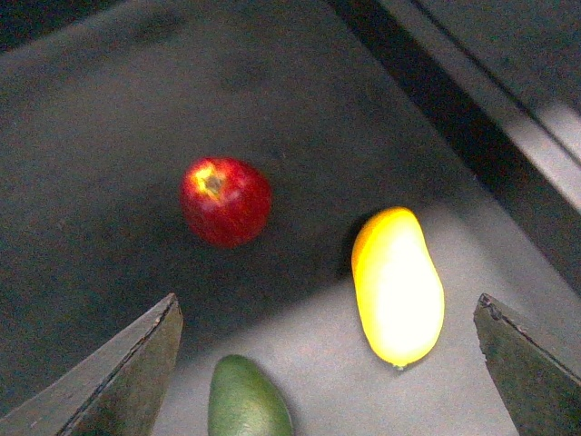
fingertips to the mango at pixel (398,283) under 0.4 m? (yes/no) yes
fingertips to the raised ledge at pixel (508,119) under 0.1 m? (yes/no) no
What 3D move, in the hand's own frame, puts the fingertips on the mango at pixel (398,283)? 0.069 m right; 0.100 m down; 0.129 m forward
